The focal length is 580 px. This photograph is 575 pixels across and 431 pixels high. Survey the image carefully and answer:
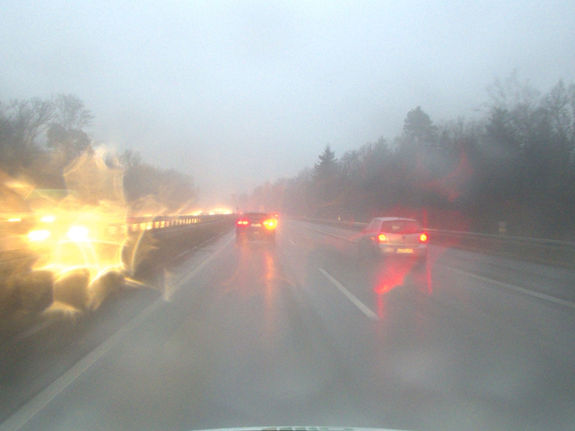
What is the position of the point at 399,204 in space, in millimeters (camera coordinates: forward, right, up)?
(16305, 3142, 296)

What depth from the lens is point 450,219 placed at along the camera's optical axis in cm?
1640

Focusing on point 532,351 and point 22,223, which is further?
point 22,223

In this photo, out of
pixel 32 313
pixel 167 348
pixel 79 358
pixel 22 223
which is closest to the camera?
pixel 79 358

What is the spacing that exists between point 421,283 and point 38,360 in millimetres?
11991

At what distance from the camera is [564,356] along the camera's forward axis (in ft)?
21.0

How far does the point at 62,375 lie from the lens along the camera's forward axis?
220 inches

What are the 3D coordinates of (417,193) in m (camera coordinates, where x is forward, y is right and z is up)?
(16.38, 3.66, 0.58)

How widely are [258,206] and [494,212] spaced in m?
10.0

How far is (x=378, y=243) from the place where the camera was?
1628cm

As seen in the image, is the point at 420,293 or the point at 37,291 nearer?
the point at 37,291

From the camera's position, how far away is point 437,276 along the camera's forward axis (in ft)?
52.9

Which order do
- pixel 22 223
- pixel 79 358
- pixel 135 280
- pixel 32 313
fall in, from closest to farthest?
pixel 79 358 < pixel 32 313 < pixel 22 223 < pixel 135 280

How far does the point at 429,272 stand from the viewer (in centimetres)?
1611

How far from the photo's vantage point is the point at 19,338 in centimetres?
612

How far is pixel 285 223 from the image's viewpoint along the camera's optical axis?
85.0 ft

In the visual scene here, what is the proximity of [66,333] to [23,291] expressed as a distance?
1.44m

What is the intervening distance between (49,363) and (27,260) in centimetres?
358

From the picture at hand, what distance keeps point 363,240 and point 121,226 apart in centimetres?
681

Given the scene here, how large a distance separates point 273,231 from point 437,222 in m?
10.7

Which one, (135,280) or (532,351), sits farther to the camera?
(135,280)

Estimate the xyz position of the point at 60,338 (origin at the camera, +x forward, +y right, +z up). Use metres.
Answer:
(7.24, -2.85, -1.47)

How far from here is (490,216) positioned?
24179mm
